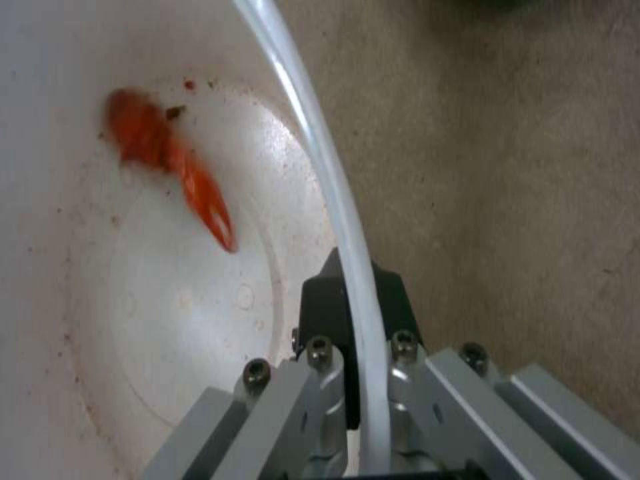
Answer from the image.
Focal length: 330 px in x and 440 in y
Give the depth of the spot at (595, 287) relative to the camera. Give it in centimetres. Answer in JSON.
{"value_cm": 58}

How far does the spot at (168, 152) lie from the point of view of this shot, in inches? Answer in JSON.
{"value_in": 8}

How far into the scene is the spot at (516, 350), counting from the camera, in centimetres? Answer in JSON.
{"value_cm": 65}

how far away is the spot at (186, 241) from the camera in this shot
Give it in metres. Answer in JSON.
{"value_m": 0.20}

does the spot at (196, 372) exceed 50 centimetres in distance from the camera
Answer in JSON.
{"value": false}

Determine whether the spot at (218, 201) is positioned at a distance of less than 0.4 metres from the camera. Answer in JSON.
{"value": true}

